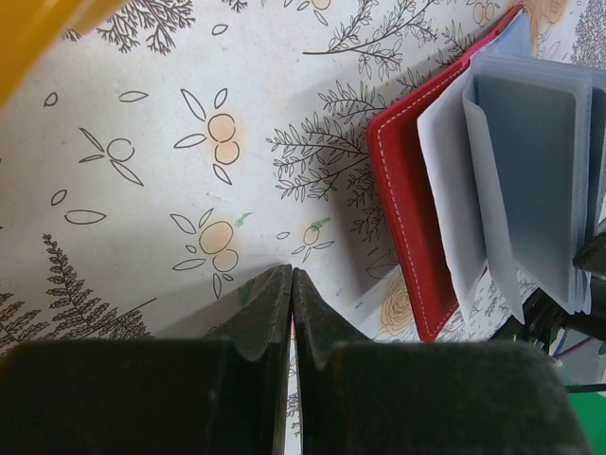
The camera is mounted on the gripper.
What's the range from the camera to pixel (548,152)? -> ~13.5cm
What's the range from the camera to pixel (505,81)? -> ~14.1cm
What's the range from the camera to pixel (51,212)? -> ~9.7cm
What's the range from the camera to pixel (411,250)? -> ~15.4cm
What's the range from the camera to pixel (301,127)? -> ~13.7cm
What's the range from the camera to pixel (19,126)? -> ~8.8cm
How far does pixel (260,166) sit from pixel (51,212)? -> ~6.5cm
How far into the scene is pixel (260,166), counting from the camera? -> ~13.1cm
